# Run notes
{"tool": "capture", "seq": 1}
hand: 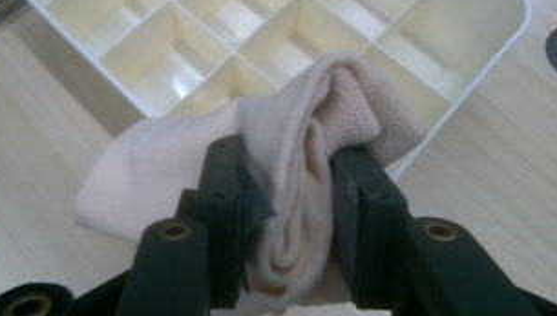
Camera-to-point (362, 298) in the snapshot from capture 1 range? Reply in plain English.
The depth is 7.9cm.
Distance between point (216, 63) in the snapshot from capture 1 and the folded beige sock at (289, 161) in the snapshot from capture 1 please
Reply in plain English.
It's about 21.4cm.
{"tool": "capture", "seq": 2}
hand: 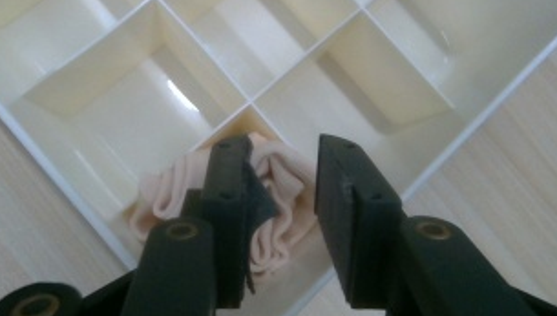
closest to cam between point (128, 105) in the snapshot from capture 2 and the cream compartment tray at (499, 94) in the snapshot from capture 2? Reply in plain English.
The cream compartment tray at (499, 94) in the snapshot from capture 2, I think.
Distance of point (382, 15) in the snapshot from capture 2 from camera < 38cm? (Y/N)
Y
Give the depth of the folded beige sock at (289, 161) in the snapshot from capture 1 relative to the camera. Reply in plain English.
The depth is 8.5cm.
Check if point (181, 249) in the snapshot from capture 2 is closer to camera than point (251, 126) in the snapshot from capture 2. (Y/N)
Y
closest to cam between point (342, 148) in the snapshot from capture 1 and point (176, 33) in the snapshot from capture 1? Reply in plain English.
Point (342, 148) in the snapshot from capture 1 is the nearer one.
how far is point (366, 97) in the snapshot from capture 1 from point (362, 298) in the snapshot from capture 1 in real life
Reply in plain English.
Somewhere around 4.4cm.
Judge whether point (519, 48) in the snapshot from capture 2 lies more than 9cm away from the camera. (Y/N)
Y
